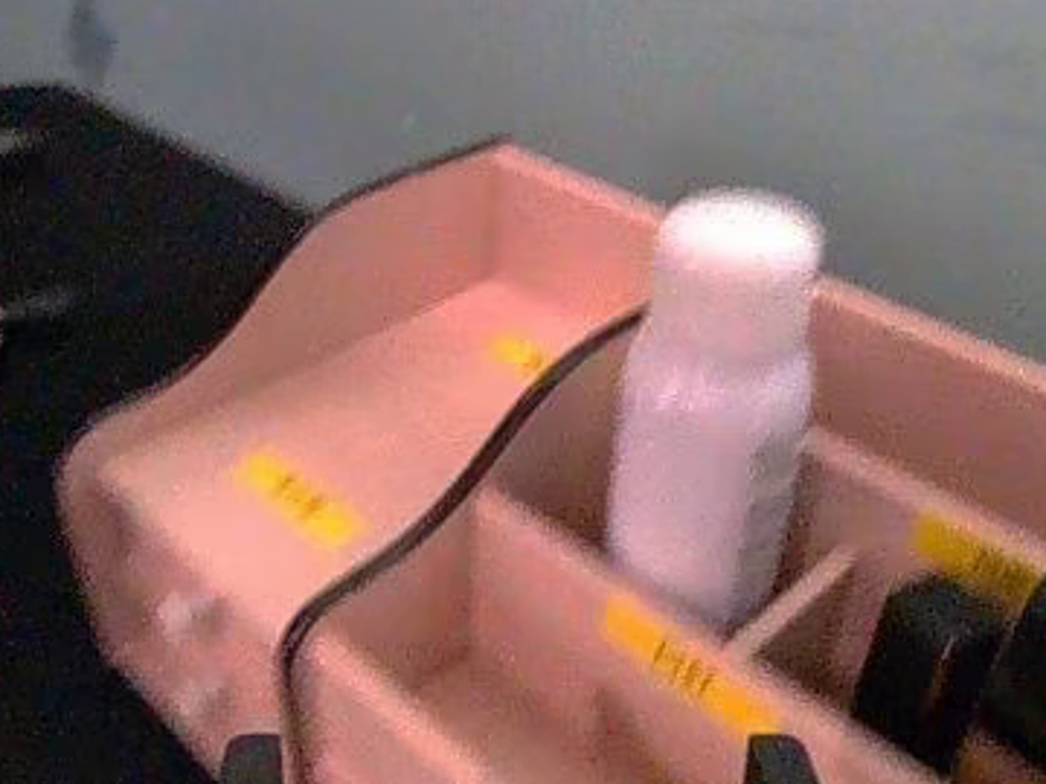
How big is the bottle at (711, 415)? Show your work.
Physical size: about 9.8 cm
Opposite edges: (675, 598), (756, 194)
Apparent size = sqrt((756 - 675)^2 + (598 - 194)^2) = 412 px
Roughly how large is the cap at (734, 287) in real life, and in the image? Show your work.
Physical size: about 3.7 cm
Opposite edges: (728, 355), (743, 193)
Apparent size = sqrt((743 - 728)^2 + (355 - 193)^2) = 163 px
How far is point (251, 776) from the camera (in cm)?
15.1
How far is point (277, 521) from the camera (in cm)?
33.1
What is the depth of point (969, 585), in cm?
26.9
